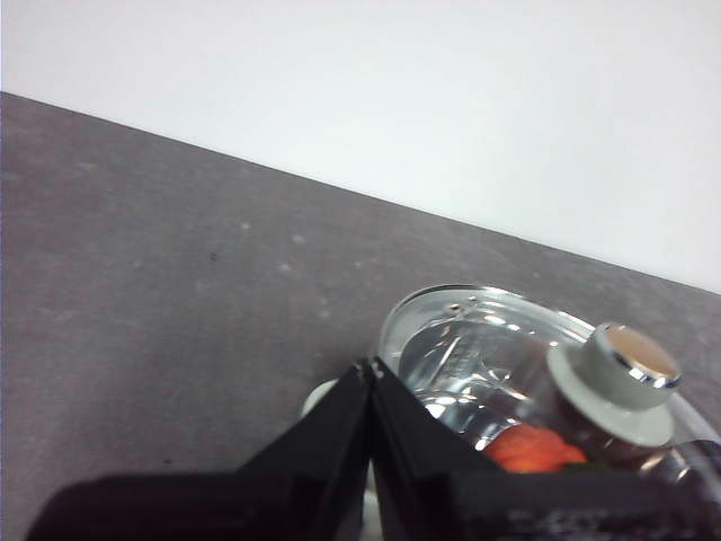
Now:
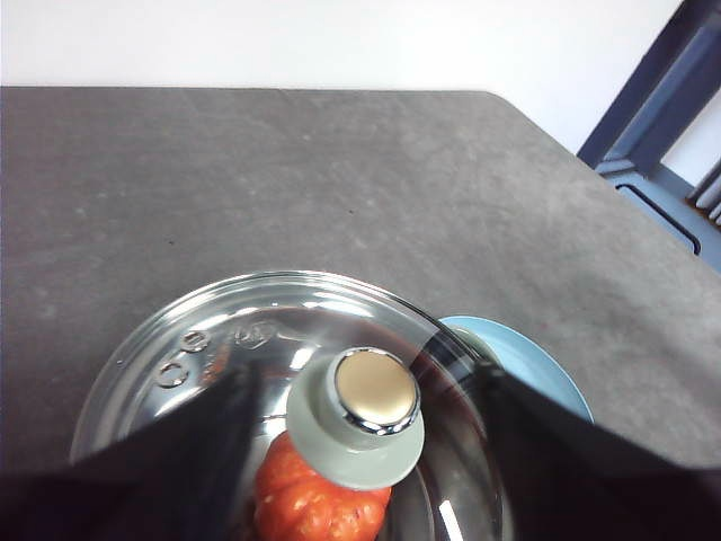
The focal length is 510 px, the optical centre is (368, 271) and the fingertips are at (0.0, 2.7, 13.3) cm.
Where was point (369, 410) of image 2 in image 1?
[636, 361]
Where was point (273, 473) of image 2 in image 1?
[503, 446]
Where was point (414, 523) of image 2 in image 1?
out of view
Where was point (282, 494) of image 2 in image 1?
[508, 461]
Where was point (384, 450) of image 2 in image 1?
[635, 415]
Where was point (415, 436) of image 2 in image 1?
[665, 421]
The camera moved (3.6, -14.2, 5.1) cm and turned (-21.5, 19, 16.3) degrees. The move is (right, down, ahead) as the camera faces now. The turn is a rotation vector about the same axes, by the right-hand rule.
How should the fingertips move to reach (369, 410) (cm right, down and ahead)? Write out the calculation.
Match in image 1: (636, 361)
Lens distortion: small
Without the rotation = (636, 361) rotated by (21.5, -19, -16.3) degrees = (437, 119)
Parallax in y = 119 − 410 = -291 px
Pixels from centre = 119 − 271 = -152 px
Depth = (focal length × move down − pixels from centre × move ahead) ÷ parallax = (510 × (-14.2) − (-152) × 5.1) ÷ (-291) = (-7242 − (-775.2)) ÷ (-291) = -6466.8 ÷ (-291) = 22.2 cm
Right of the camera = (x − centre x) × depth ÷ focal length = (369 − 368) × 22.2 ÷ 510 = 0.0 cm
Down from the camera = (y − centre y) × depth ÷ focal length = (410 − 271) × 22.2 ÷ 510 = 6.1 cm
From the fingertips = (right, down, depth) − fingertips = (0.0, 6.1, 22.2) − (0.0, 2.7, 13.3) = (0.0, 3.4, 8.9) cm
Would the fingertips close on that exact spot? no
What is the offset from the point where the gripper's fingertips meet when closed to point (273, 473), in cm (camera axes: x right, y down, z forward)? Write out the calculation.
Match in image 1: (503, 446)
Lens distortion: small
Without the rotation = (503, 446) rotated by (21.5, -19, -16.3) degrees = (343, 229)
Parallax in y = 229 − 473 = -244 px
Pixels from centre = 229 − 271 = -42 px
Depth = (focal length × move down − pixels from centre × move ahead) ÷ parallax = (510 × (-14.2) − (-42) × 5.1) ÷ (-244) = (-7242 − (-214.2)) ÷ (-244) = -7027.8 ÷ (-244) = 28.8 cm
Right of the camera = (x − centre x) × depth ÷ focal length = (273 − 368) × 28.8 ÷ 510 = -5.4 cm
Down from the camera = (y − centre y) × depth ÷ focal length = (473 − 271) × 28.8 ÷ 510 = 11.4 cm
From the fingertips = (right, down, depth) − fingertips = (-5.4, 11.4, 28.8) − (0.0, 2.7, 13.3) = (-5.4, 8.7, 15.5) cm
Would the fingertips close on that exact spot? no
